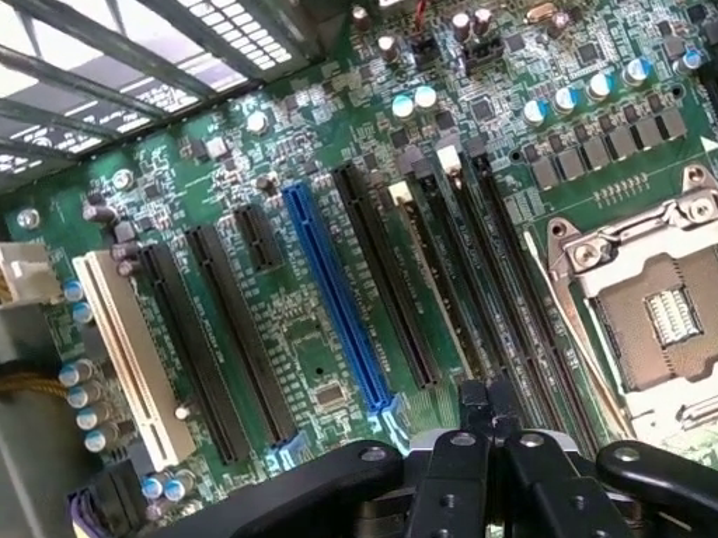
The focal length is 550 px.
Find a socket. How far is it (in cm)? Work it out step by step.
Location: (668, 321)
Edges: (633, 215), (712, 419)
Apparent size = sqrt((712 - 633)^2 + (419 - 215)^2) = 219 px
Actual size: about 8.3 cm
Distance = focal length * actual size / apparent size = 550 * 8.3 / 219 = 20.8 cm
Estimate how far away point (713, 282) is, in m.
0.21
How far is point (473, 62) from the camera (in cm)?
20.4
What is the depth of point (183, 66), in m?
0.18
